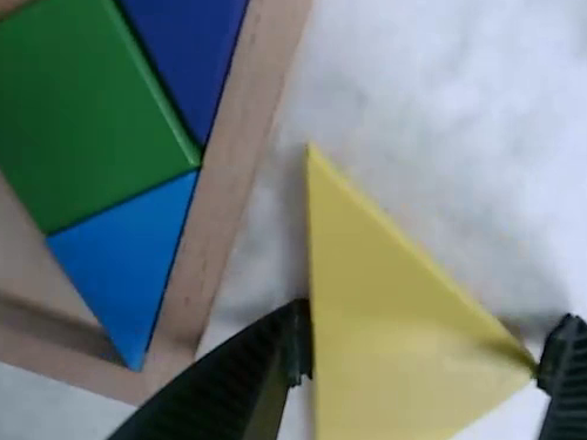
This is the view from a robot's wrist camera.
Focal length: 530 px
I want the depth gap: how far behind the spot at pixel (116, 70) is the spot at pixel (19, 367)? Use mm.
25
I'd like the distance from the camera to the spot at pixel (508, 437). Use mm.
123
Please tell me the depth of the spot at pixel (263, 68) as seen from the camera. Use mm.
92
Camera-to-spot at pixel (54, 151) range? Use mm.
99
Depth to the spot at pixel (436, 377), please. Use mm.
113
How far away from the viewer does the spot at pixel (372, 290) sit? Use mm.
108
Find the real distance, not the image one, between the spot at pixel (116, 70) and the spot at pixel (19, 367). Use mm.
69
